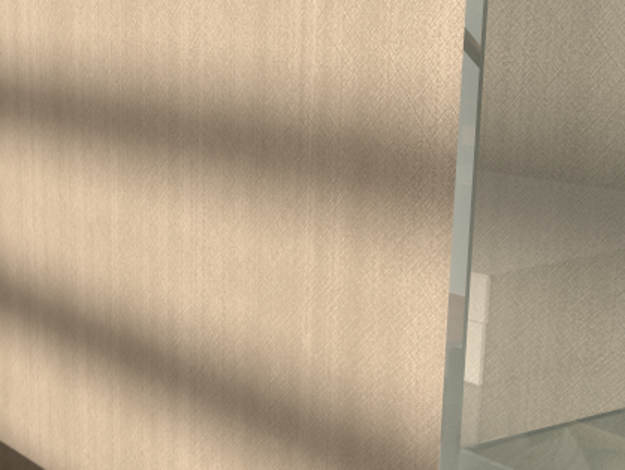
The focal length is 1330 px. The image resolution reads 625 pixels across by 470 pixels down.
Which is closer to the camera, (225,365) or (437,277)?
(437,277)

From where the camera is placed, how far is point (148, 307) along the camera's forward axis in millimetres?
1868

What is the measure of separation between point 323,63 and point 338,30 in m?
0.04

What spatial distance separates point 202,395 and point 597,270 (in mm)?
1312

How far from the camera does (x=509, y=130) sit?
464mm

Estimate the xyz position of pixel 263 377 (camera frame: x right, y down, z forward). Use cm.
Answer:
(-6, 18, 166)

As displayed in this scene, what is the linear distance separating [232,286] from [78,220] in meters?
0.41

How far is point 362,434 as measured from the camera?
152 cm

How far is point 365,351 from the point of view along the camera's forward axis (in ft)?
4.92

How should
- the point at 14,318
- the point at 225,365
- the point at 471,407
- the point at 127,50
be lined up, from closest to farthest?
the point at 471,407
the point at 225,365
the point at 127,50
the point at 14,318

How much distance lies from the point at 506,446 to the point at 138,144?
4.65 ft

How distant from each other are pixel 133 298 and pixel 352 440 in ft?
1.63

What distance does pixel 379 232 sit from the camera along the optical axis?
1464 millimetres

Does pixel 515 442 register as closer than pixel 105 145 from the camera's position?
Yes

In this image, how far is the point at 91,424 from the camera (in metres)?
2.04

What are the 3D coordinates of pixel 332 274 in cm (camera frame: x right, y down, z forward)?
(2, 5, 153)

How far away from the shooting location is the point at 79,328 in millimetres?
2039

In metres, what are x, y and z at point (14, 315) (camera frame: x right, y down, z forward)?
(-0.51, 0.14, 2.23)

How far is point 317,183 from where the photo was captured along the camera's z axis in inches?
60.6

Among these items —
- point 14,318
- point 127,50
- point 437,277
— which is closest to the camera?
point 437,277

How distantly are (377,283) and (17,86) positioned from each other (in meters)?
0.90

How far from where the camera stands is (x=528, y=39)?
18.2 inches

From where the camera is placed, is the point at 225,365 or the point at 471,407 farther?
the point at 225,365
